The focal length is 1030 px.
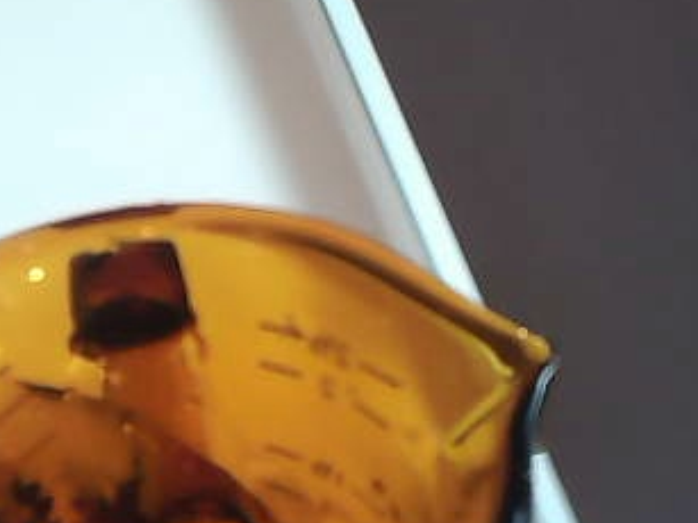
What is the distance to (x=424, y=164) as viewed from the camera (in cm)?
50.5

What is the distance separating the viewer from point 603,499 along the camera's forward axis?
0.483m

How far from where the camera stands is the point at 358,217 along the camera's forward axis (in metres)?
0.484

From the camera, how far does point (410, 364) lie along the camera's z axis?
97mm

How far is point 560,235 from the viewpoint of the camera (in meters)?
0.473

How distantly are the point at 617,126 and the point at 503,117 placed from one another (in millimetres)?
52

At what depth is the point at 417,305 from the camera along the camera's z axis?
0.307ft

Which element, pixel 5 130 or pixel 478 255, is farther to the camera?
pixel 478 255

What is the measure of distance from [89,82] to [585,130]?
0.220 metres

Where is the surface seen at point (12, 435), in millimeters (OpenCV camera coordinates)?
(-33, 17, 102)

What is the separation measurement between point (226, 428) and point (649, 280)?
369mm

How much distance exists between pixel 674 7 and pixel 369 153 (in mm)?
158

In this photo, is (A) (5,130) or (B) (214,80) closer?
(A) (5,130)

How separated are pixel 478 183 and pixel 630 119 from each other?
0.250ft

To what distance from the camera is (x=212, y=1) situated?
452 millimetres

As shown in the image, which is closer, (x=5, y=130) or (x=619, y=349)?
(x=5, y=130)

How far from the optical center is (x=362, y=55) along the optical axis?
1.791 feet

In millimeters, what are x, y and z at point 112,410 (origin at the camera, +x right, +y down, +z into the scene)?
(-26, 16, 112)

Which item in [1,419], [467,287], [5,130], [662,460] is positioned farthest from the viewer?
[467,287]

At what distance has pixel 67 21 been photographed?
0.363 m

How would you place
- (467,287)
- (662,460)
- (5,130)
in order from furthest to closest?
(467,287)
(662,460)
(5,130)

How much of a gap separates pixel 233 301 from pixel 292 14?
425mm

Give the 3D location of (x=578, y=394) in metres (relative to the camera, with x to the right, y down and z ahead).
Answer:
(0.104, 0.060, 0.481)
